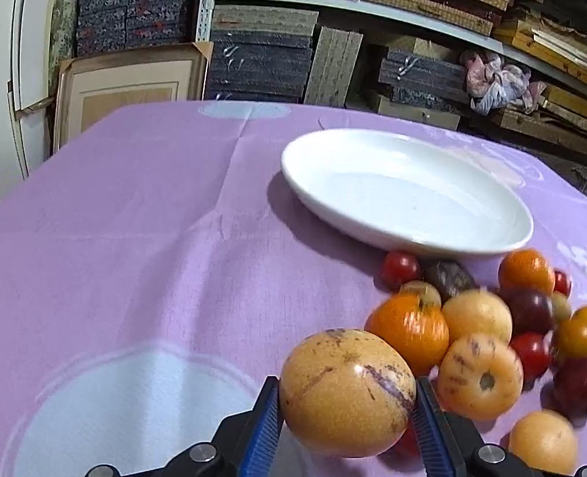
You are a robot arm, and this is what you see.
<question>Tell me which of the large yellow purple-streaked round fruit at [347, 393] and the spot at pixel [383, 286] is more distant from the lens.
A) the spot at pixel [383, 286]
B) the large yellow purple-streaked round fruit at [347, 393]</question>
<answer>A</answer>
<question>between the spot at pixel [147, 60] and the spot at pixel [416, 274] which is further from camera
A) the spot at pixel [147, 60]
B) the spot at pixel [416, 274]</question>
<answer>A</answer>
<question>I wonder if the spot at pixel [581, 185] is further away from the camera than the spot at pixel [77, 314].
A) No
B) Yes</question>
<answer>B</answer>
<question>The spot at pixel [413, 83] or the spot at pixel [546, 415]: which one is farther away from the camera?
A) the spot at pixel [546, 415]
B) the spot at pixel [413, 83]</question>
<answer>B</answer>
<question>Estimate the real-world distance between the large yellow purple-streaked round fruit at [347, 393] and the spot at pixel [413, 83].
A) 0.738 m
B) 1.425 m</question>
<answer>B</answer>
